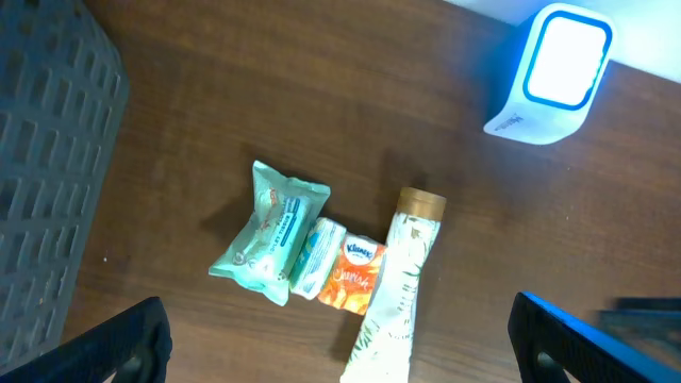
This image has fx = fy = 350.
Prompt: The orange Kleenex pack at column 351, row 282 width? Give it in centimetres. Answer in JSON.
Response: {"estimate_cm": 4.5}

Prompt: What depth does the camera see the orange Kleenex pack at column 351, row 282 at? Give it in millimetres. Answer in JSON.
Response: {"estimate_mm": 347}

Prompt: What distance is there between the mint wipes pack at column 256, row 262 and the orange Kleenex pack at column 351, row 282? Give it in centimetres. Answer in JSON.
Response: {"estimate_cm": 9.6}

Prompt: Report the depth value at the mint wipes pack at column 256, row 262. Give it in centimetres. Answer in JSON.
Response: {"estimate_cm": 31.9}

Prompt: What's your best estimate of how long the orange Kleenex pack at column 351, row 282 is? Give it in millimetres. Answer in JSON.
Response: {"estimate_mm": 74}

